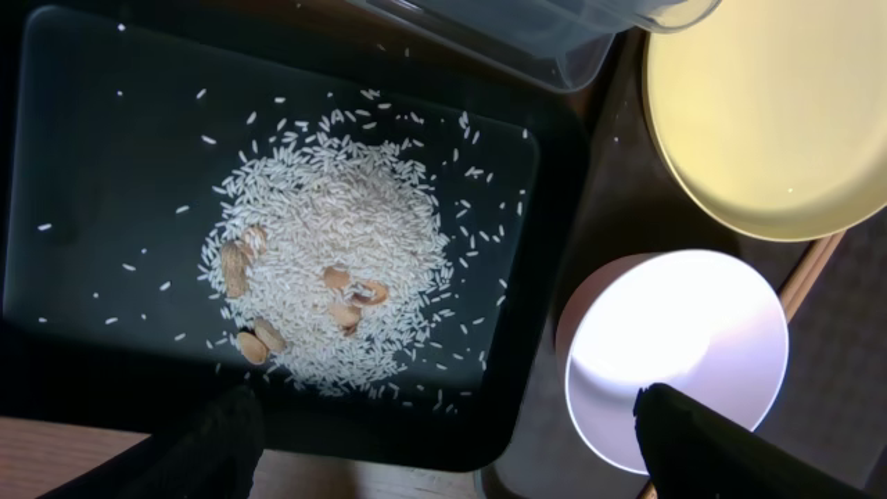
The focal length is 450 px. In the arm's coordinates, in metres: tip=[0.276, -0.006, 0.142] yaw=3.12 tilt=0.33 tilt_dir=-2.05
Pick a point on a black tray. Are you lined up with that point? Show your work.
Black tray: pixel (112, 164)
Going straight down, the gripper lands at: (403, 269)
Error right in the image ≈ -0.139 m
Error up in the image ≈ 0.053 m
Image right, in the arm's axes = (cos(yaw), sin(yaw)) = (cos(3.12), sin(3.12)) = (-1.000, 0.022)
Image up, in the arm's axes = (-sin(yaw), cos(yaw)) = (-0.022, -1.000)
Move = error right × image right + error up × image up = -0.139 × (-1.000, 0.022) + 0.053 × (-0.022, -1.000) = (0.138, -0.056) m
New position = tip + move = (0.276, -0.006) + (0.138, -0.056) = (0.414, -0.062) m
Length of the move = √(0.138² + (-0.056)²) = 0.149 m
Lined up (within 0.02 m)? 0.149 ≥ 0.02, so no
